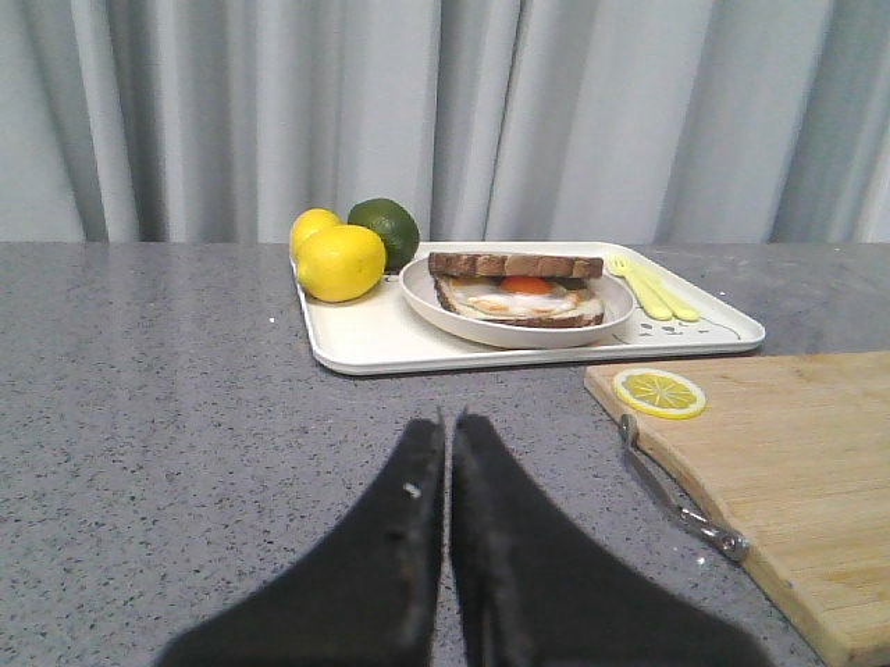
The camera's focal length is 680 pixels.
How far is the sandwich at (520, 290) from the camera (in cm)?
59.4
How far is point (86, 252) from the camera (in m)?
0.649
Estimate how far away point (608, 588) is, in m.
0.068
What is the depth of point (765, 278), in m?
0.747
